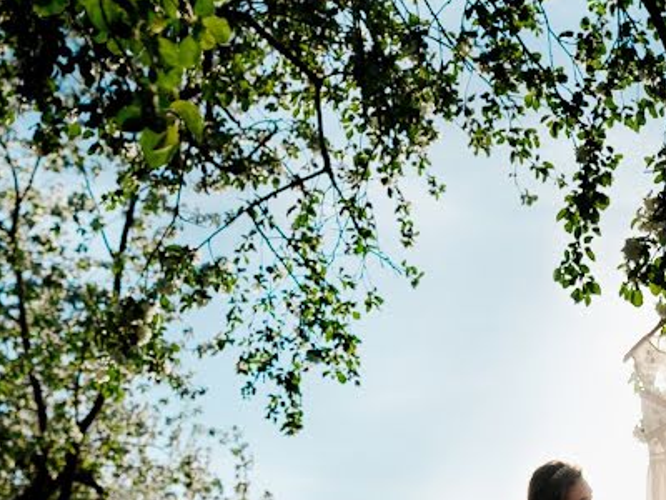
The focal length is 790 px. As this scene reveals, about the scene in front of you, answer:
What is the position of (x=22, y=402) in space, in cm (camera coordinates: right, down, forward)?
(-480, 238, 1345)

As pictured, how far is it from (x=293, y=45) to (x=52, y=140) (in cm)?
222

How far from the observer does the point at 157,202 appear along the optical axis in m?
6.96

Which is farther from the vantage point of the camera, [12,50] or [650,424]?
[12,50]

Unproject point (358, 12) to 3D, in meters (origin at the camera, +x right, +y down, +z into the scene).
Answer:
(0.22, -1.90, 6.28)

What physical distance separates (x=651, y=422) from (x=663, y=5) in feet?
9.52

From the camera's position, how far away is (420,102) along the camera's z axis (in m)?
7.01

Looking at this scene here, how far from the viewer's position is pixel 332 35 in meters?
6.61

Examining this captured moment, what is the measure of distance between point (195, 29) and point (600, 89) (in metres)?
4.84

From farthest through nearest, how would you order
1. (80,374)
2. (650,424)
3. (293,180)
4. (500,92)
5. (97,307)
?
(80,374) → (97,307) → (293,180) → (500,92) → (650,424)

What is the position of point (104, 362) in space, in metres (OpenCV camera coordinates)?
(-1.96, 0.97, 7.36)

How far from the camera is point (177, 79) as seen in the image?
1567 mm

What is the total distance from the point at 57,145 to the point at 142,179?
751 millimetres

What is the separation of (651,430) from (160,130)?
4.00 metres

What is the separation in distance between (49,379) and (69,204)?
333 cm

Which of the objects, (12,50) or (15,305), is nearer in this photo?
(12,50)

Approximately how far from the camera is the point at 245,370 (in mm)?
7391

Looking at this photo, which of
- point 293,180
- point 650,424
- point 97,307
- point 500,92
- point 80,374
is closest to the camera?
point 650,424

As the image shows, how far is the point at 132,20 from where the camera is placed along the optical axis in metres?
1.67

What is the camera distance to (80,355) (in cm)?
1024

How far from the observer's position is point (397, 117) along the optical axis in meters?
6.42

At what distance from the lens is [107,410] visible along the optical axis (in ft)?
47.3

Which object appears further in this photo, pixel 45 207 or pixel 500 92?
pixel 45 207
